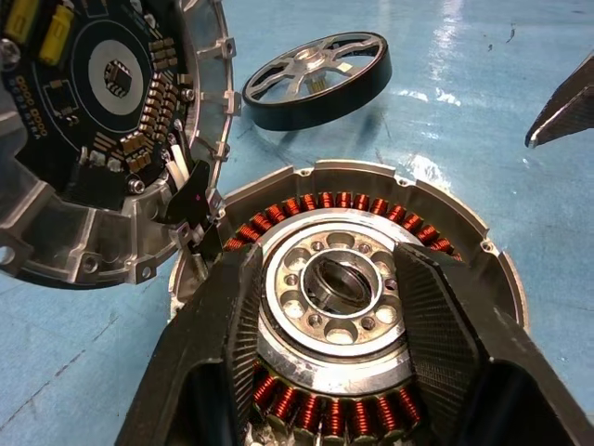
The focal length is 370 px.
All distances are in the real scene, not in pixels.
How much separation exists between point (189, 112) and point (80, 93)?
3.5cm

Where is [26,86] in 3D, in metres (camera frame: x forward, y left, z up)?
(0.061, 0.046, 0.024)

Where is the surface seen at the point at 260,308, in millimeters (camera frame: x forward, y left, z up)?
(96, 9, -22)

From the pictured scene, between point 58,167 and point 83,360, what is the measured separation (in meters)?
0.078

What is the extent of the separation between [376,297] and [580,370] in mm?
67

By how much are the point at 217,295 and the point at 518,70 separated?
25.6 centimetres

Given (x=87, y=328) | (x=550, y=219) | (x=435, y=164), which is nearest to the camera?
(x=87, y=328)

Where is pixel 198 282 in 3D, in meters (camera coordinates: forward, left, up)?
(0.108, 0.029, -0.017)

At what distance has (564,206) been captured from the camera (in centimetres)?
15.4

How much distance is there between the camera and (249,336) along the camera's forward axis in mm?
86

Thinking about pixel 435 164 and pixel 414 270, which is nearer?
pixel 414 270

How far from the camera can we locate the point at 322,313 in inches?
3.61

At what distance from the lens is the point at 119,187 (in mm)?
83

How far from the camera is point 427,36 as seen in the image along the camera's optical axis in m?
0.283

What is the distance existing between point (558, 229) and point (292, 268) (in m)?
0.115

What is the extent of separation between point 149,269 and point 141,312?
0.049 meters

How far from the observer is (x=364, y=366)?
8.5 centimetres

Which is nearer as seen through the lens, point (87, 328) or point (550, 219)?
point (87, 328)

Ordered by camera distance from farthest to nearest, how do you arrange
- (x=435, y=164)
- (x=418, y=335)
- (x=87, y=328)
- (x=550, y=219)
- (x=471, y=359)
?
1. (x=435, y=164)
2. (x=550, y=219)
3. (x=87, y=328)
4. (x=418, y=335)
5. (x=471, y=359)

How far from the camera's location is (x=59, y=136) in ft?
0.225

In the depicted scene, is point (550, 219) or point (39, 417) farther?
point (550, 219)

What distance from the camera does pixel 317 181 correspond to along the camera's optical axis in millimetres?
130

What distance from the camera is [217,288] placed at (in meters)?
0.088
